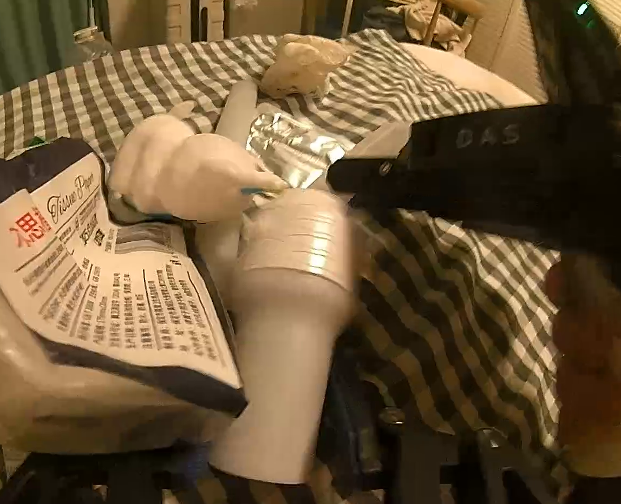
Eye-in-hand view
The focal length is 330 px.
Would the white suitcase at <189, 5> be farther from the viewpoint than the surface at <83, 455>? Yes
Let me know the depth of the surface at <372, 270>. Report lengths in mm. 154
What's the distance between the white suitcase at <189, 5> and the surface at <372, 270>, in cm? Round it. 139
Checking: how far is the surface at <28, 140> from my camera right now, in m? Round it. 0.16
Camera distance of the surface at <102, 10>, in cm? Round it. 102
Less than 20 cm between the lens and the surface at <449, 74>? No
